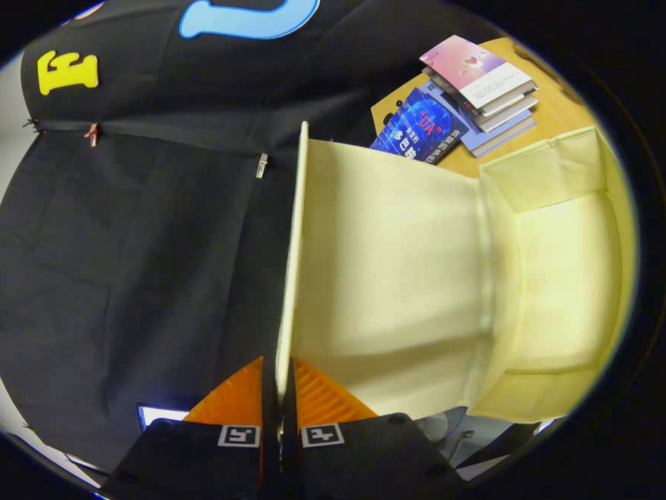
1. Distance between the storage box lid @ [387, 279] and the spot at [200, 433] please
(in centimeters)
17.4 cm or so.
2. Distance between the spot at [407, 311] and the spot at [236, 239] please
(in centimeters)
75.2 cm or so.
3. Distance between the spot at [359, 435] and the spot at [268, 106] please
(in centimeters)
94.0 cm or so.
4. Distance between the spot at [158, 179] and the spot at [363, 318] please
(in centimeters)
90.7 cm or so.
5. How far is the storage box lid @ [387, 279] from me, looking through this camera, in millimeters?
I'd say 197 mm.
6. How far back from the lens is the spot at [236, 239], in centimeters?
Roughly 82.5 cm from the viewpoint.
